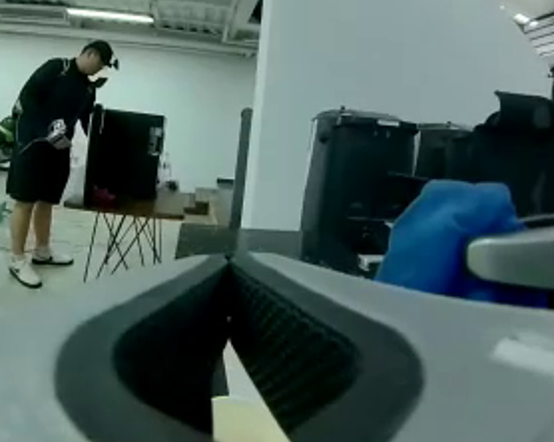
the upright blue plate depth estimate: not in frame
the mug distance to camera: not in the image
sensor-to-person distance: 1.66 meters
